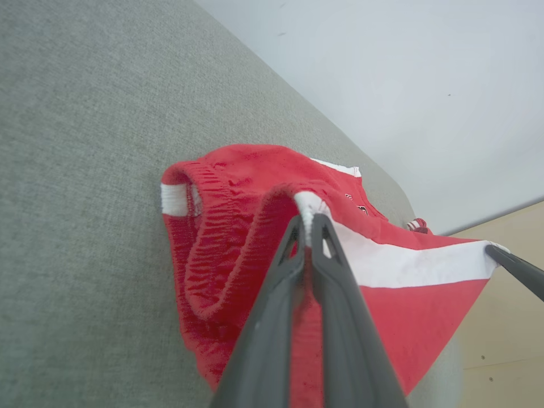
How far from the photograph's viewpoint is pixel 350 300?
0.214 feet

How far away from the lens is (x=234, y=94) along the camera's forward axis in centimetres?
27.6

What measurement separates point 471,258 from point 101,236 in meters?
0.330

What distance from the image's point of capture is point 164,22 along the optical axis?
0.821 feet

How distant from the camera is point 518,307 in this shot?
1.029 m

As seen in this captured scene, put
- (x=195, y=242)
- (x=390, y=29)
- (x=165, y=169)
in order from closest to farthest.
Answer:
(x=195, y=242), (x=165, y=169), (x=390, y=29)

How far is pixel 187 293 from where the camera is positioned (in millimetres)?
149

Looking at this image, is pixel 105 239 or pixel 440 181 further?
pixel 440 181

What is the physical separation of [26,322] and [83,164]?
3.00 inches

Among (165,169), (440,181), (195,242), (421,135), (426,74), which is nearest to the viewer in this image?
(195,242)

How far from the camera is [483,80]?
61.3 centimetres

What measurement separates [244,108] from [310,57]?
0.363 m

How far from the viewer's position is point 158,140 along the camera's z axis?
0.187 metres

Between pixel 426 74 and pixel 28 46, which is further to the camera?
pixel 426 74

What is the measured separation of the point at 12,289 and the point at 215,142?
15.0cm

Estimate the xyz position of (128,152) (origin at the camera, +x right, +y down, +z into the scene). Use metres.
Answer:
(-0.083, -0.030, 0.169)

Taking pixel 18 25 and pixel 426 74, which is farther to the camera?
pixel 426 74

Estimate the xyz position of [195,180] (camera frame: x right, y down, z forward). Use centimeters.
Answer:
(-4.2, -1.3, 15.9)

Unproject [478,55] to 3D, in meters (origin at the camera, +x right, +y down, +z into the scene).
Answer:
(0.464, -0.339, 0.561)

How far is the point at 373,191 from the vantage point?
482mm

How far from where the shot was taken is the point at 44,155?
0.455 feet

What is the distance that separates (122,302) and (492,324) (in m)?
1.514

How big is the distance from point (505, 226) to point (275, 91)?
1.376 m
